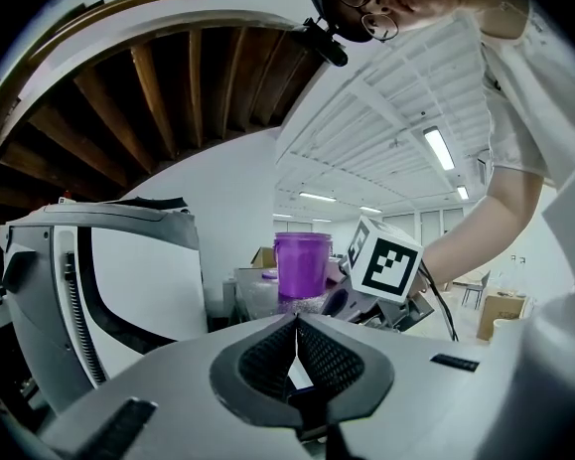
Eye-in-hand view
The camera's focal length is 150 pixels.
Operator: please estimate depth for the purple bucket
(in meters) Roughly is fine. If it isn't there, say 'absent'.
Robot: 0.4
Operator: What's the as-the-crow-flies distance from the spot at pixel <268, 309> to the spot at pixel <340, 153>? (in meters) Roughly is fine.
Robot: 3.0
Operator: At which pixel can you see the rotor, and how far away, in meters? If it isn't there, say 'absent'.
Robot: absent
